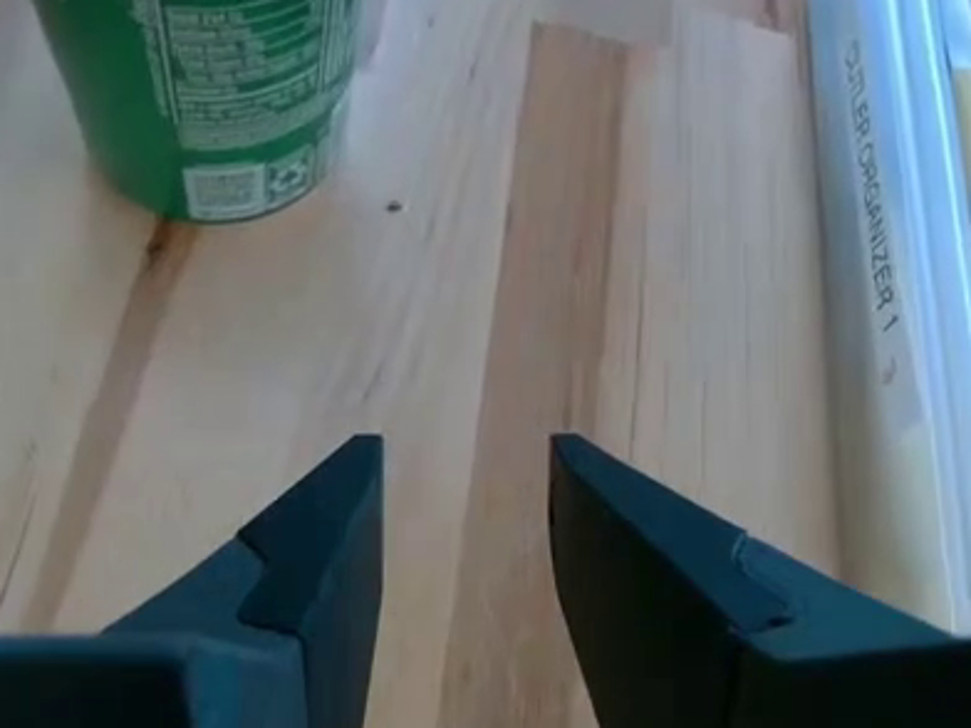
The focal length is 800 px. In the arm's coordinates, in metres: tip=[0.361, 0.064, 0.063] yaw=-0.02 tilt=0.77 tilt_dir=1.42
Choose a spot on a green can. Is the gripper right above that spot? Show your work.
Green can: pixel (199, 35)
Where the gripper would land: (400, 545)
Error right in the picture ≈ -0.044 m
Error up in the picture ≈ 0.071 m
Picture right, in the arm's axes = (cos(yaw), sin(yaw)) = (cos(-0.02), sin(-0.02)) = (1.000, -0.020)
Picture up, in the arm's axes = (-sin(yaw), cos(yaw)) = (0.020, 1.000)
Move = error right · picture right + error up · picture up = -0.044 · (1.000, -0.020) + 0.071 · (0.020, 1.000) = (-0.043, 0.072) m
Goal = tip + move = (0.361, 0.064) + (-0.043, 0.072) = (0.318, 0.136) m
Length of the move = √((-0.043)² + 0.072²) = 0.084 m
Lined up (within 0.02 m)? 0.084 ≥ 0.02, so no
